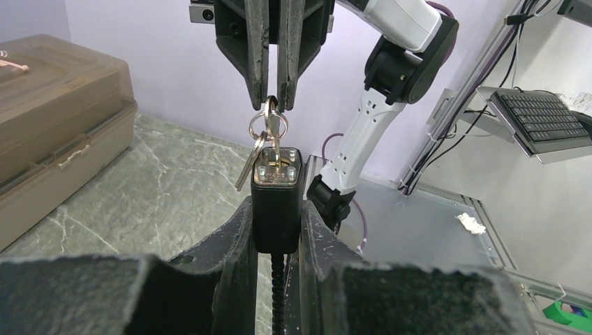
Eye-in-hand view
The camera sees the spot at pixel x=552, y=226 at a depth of 43 inches.
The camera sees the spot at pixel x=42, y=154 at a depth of 19 inches.
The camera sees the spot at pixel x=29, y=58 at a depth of 21 inches.
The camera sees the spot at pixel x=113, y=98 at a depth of 24 inches.
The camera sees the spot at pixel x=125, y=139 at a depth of 27 inches.
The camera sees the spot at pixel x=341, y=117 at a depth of 32 inches.
